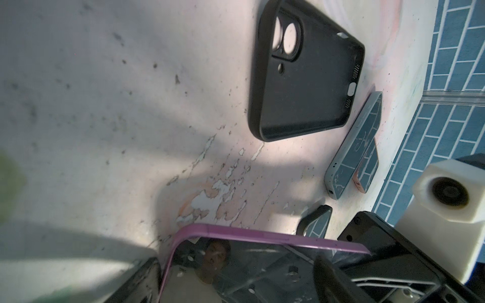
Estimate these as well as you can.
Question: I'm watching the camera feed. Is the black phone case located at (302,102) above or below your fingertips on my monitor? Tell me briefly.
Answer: In the camera image, the black phone case located at (302,102) is above the fingertips.

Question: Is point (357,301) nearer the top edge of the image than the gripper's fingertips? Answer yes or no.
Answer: No.

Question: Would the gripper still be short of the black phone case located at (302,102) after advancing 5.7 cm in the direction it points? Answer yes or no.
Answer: Yes.

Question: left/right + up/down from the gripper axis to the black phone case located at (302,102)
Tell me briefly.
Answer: You'd move 5.6 cm to the right and 6.8 cm up.

